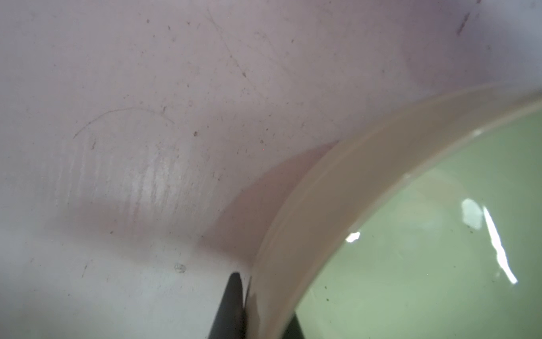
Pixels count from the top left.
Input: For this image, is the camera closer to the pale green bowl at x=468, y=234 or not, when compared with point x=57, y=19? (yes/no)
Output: no
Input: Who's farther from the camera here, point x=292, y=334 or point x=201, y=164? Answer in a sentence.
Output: The more distant is point x=201, y=164.
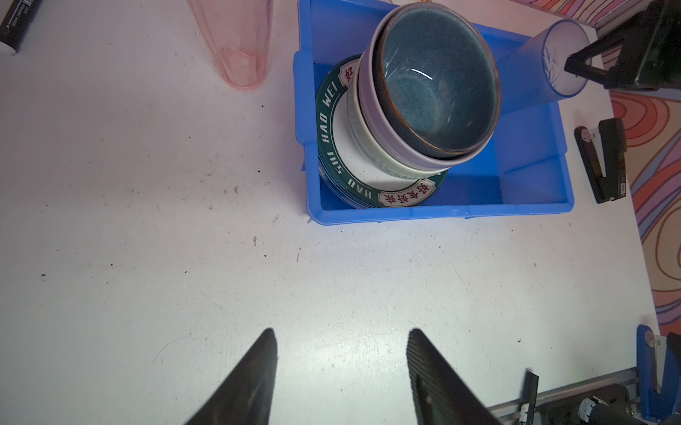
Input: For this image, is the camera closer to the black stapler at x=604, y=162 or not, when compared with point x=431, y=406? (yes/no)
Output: no
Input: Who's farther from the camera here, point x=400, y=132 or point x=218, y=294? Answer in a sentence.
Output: The more distant is point x=218, y=294.
